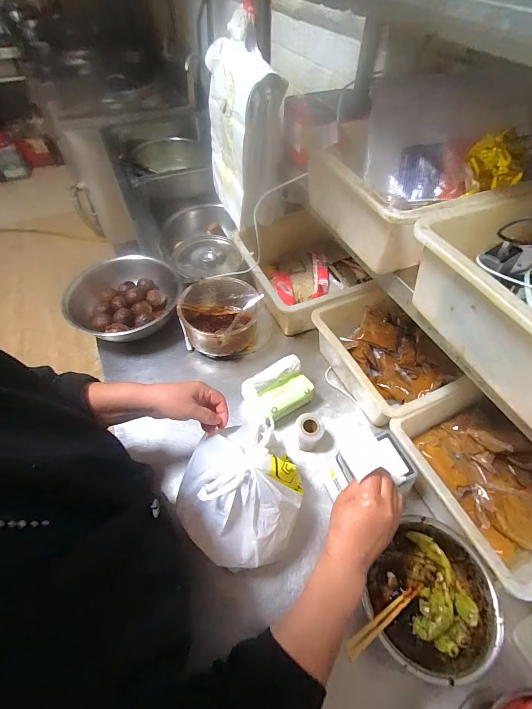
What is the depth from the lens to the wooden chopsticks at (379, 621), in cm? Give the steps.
Edges: (347, 654), (418, 584)
Real span parallel to the image plane: about 13.4 cm
Apparent span = sqrt((418 - 347)^2 + (654 - 584)^2) = 100 px
Focal length: about 330 px
Depth = focal length * real span / apparent span = 330 * 13.4 / 100 = 44.2 cm
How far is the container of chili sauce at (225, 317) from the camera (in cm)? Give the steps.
Edges: (176, 311), (261, 311)
Real span parallel to the image plane: about 19.5 cm
Apparent span = 261 - 176 = 85 px
Depth = focal length * real span / apparent span = 330 * 19.5 / 85 = 75.7 cm
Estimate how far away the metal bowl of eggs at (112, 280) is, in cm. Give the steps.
Edges: (62, 297), (179, 297)
Real span parallel to the image plane: about 28.3 cm
Apparent span = 179 - 62 = 117 px
Depth = focal length * real span / apparent span = 330 * 28.3 / 117 = 79.8 cm
